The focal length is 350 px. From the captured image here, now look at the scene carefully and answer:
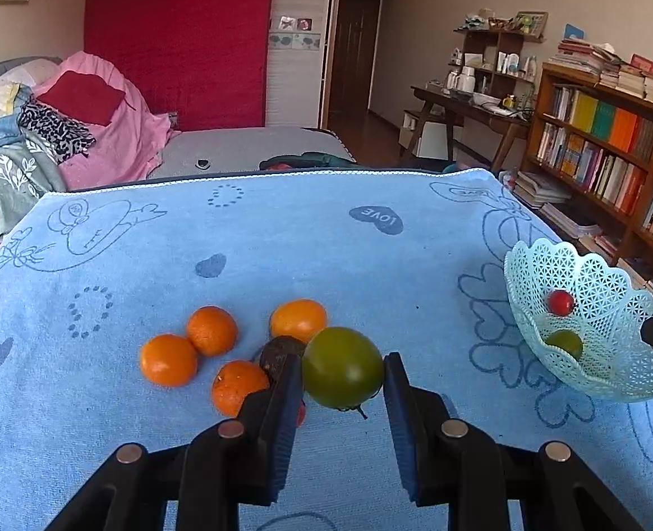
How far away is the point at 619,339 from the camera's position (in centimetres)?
25.9

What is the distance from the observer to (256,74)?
2.621 meters

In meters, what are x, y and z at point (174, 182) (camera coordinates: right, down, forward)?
(-0.238, -0.130, 0.492)

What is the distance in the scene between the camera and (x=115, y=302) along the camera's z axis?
0.272 meters

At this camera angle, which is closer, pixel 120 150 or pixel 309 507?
pixel 309 507

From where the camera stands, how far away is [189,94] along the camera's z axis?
2.549 meters

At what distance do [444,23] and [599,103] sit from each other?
224.0cm

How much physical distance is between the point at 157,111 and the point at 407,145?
2.264 meters

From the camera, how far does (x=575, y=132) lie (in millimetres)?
1299

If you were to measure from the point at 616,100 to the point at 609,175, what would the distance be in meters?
0.370

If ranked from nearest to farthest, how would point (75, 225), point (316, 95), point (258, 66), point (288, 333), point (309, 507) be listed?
point (309, 507), point (288, 333), point (75, 225), point (258, 66), point (316, 95)

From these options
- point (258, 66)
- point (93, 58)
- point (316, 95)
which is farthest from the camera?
point (316, 95)

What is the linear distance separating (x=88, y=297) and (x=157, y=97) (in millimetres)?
2958

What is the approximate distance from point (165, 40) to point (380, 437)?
323.1 cm

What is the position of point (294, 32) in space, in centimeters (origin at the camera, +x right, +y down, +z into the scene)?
(-33.4, -223.3, 276.0)

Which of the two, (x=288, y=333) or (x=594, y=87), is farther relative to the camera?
(x=594, y=87)

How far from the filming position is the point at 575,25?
1.192 meters

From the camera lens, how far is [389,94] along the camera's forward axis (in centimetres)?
426.1

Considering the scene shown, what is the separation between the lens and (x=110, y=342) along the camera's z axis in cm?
23.6

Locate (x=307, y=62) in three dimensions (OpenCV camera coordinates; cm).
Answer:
(-20.7, -196.6, 293.9)

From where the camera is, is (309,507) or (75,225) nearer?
(309,507)

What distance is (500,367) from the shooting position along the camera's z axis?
252mm

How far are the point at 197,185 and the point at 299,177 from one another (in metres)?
0.159
